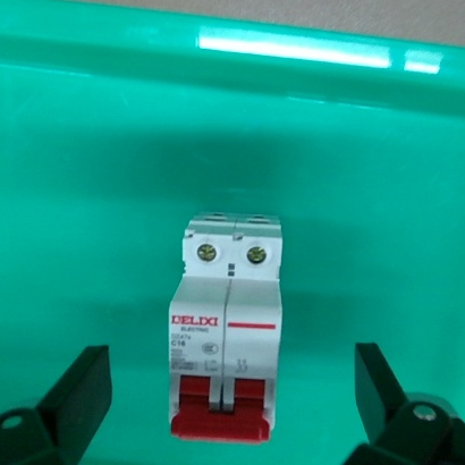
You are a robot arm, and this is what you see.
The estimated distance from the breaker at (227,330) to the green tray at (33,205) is 115 mm.
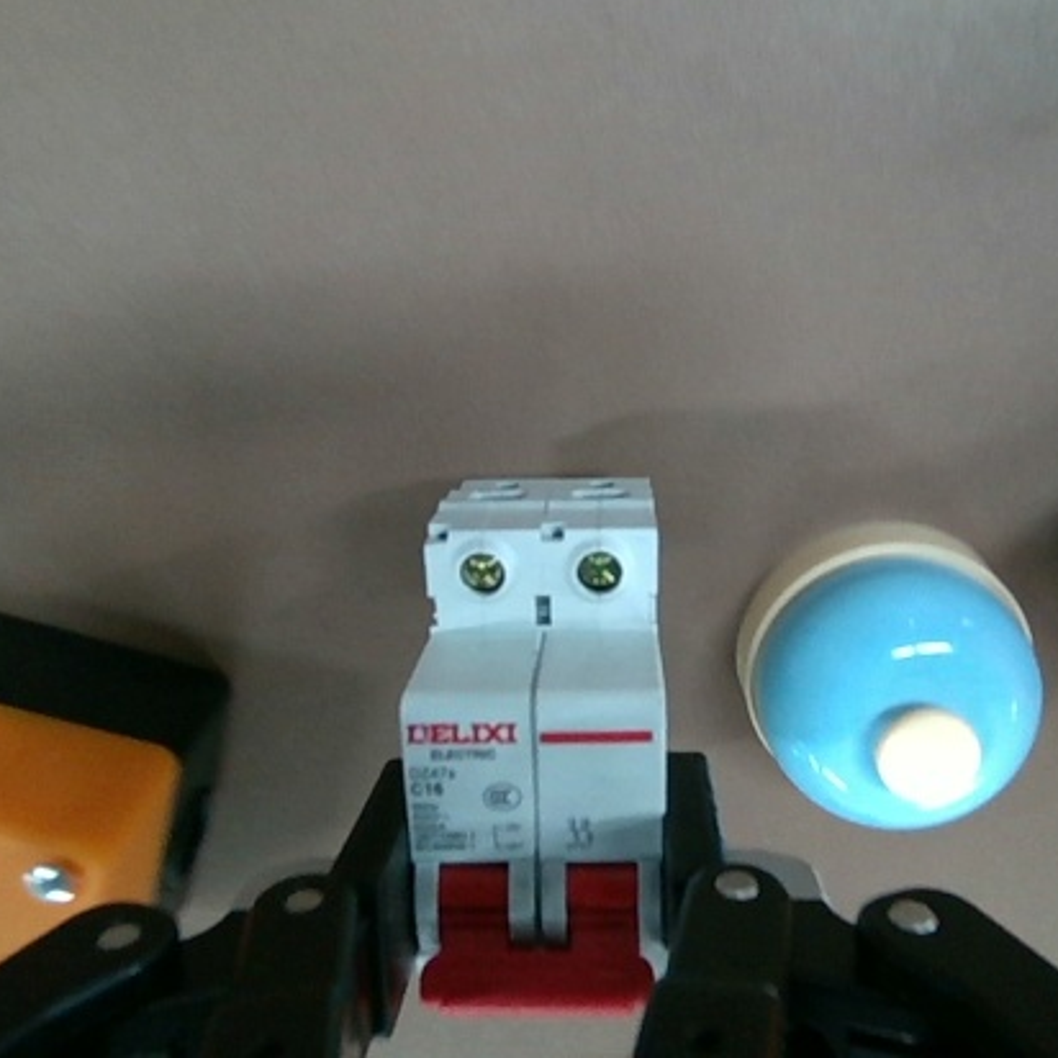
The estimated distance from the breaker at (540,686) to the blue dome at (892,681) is 78 mm.
